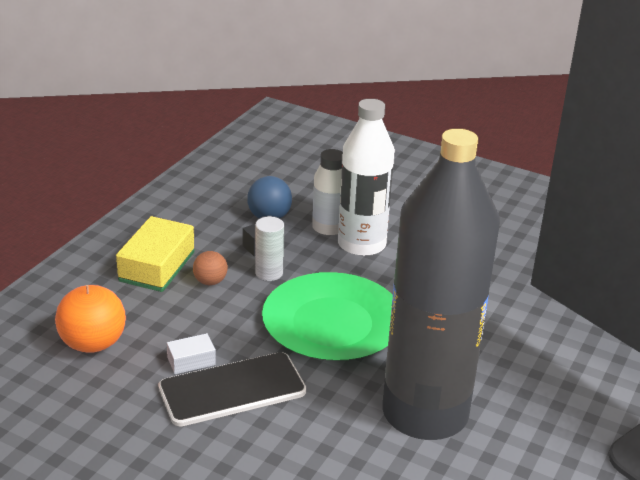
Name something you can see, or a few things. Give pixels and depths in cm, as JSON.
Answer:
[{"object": "phone", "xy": [231, 388], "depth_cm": 107.1}, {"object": "plate", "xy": [329, 315], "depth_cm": 118.3}]

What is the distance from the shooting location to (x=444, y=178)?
89.9 cm

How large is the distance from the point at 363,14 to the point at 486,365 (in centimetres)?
269.3

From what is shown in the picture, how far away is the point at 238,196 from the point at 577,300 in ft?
1.631

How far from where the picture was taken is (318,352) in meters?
1.115

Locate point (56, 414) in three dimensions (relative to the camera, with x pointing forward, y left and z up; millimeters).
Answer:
(1042, 260, -172)

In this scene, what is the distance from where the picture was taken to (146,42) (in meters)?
3.581

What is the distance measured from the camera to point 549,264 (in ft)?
3.596

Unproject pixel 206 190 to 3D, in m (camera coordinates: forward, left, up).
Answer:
(1.401, 0.150, 0.066)

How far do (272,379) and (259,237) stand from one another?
7.60 inches

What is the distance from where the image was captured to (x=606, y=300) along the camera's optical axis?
1.052 meters

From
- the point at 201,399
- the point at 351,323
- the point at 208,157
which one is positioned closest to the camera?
the point at 201,399

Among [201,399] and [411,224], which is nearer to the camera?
[411,224]

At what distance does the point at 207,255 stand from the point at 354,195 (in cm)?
18.7

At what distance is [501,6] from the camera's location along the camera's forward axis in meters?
3.735

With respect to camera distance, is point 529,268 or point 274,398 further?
point 529,268

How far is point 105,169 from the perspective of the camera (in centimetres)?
323.5

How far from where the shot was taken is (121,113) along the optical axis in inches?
139.45
